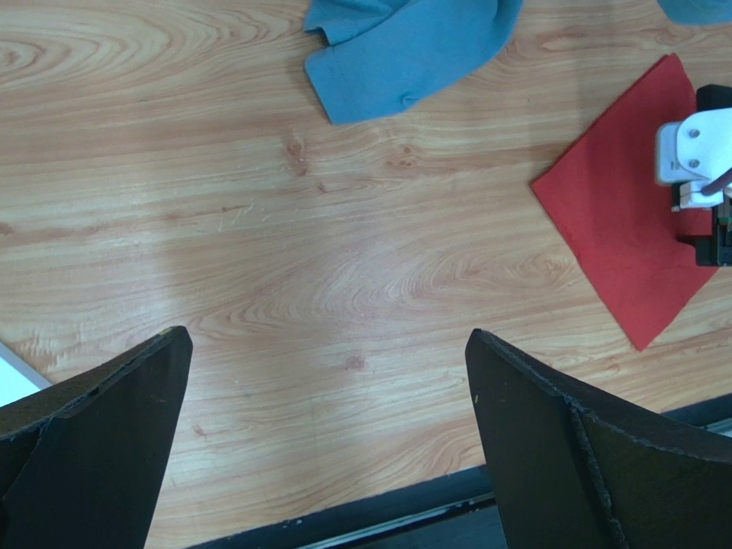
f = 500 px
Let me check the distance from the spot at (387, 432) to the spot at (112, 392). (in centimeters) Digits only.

34.6

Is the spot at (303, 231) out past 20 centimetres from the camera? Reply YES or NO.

YES

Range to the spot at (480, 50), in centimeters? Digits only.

40.0

